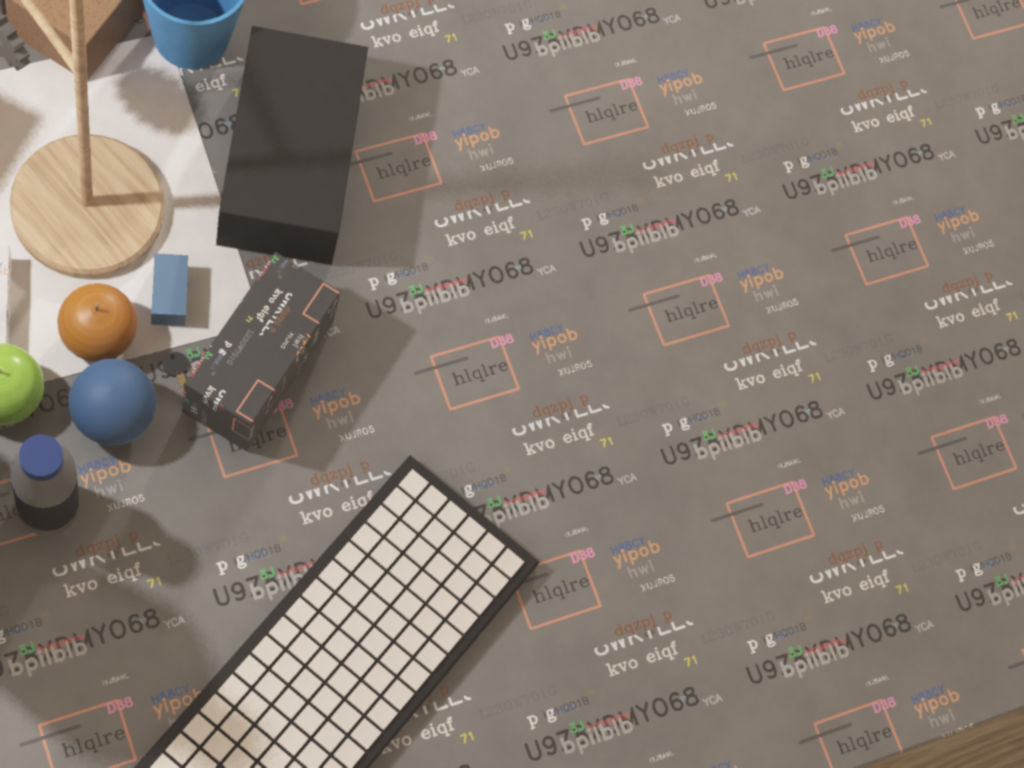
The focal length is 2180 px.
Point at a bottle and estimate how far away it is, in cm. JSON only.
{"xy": [45, 486], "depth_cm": 153.2}
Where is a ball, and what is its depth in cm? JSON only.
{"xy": [112, 402], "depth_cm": 160.7}
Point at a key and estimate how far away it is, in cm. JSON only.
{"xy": [176, 367], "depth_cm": 168.6}
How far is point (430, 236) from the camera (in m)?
1.760
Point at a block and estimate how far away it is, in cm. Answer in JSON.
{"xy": [169, 289], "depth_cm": 168.2}
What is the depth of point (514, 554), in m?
1.667
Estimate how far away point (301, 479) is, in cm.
167.7
